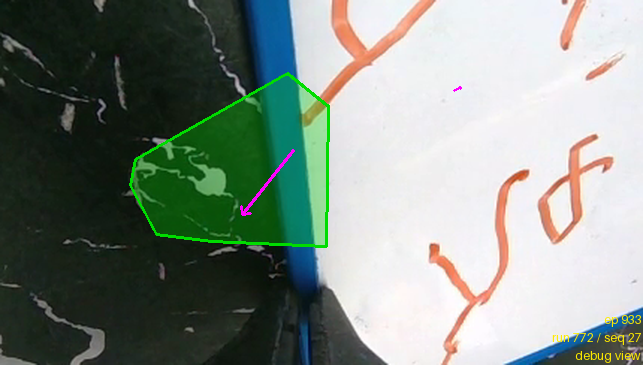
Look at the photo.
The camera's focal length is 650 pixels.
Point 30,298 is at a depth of 11.9cm.
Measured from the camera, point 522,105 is 13.3cm away.
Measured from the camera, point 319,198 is 12.8cm away.
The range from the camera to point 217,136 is 11.1cm.
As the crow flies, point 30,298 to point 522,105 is 10.3cm.
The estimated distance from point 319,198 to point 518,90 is 4.5cm.
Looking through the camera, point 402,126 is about 12.4cm away.
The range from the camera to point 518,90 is 12.9cm.
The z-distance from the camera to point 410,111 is 12.2cm.
